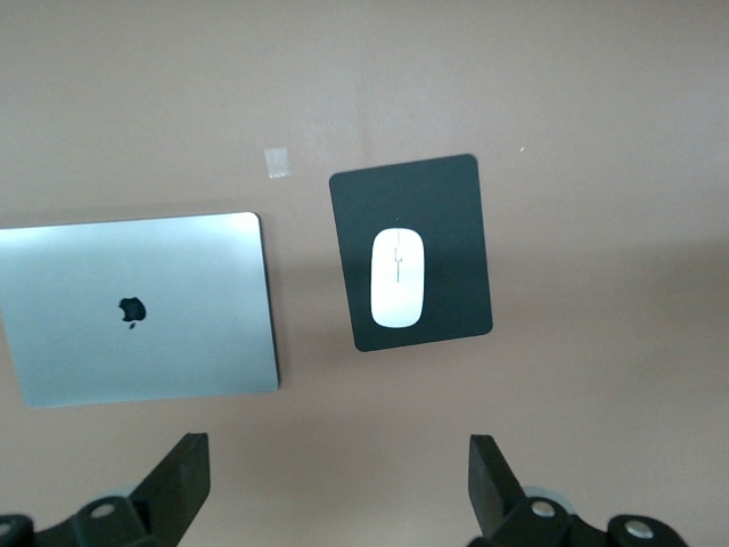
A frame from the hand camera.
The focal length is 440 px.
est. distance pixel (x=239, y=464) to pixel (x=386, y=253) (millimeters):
324
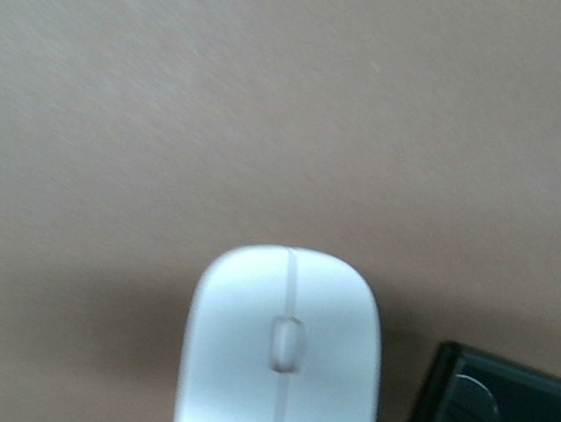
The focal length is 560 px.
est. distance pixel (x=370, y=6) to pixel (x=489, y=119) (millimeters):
51
